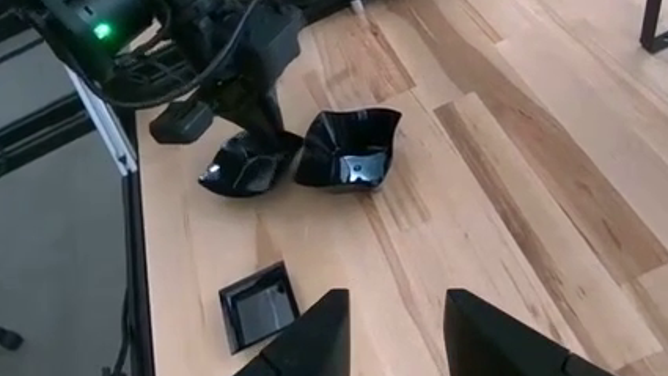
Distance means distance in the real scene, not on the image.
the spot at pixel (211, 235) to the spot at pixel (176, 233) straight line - 4.2 cm
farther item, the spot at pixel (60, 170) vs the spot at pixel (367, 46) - The spot at pixel (60, 170)
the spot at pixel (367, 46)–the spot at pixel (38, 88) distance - 274.2 cm
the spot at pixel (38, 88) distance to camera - 278.5 cm
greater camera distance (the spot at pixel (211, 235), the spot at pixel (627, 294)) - The spot at pixel (211, 235)
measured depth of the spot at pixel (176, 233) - 51.7 cm
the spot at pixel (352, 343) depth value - 38.6 cm
